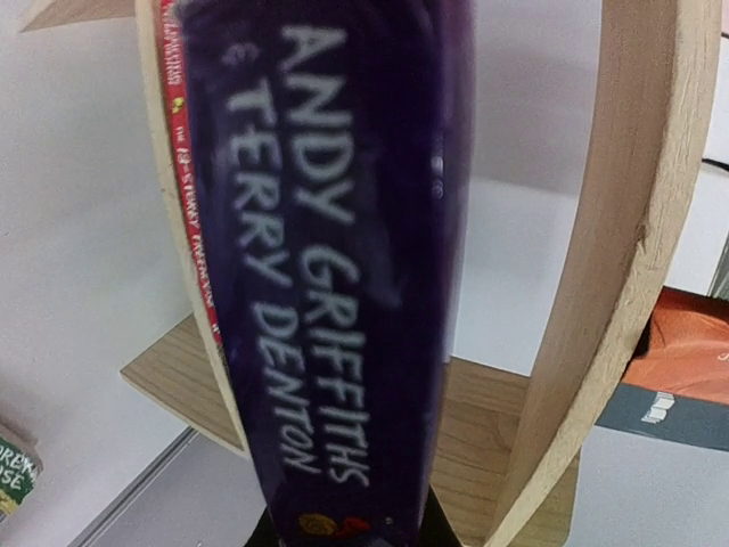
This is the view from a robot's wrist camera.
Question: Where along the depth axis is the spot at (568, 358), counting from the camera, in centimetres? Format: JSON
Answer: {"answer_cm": 17.8}

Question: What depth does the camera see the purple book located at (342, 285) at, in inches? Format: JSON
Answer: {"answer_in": 1.6}

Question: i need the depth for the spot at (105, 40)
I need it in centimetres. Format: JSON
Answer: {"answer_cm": 28.1}

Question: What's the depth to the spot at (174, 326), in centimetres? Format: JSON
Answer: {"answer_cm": 46.9}

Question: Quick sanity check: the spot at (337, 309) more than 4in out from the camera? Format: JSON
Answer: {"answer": false}

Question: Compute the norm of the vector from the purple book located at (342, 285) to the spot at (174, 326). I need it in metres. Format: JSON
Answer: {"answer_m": 0.492}

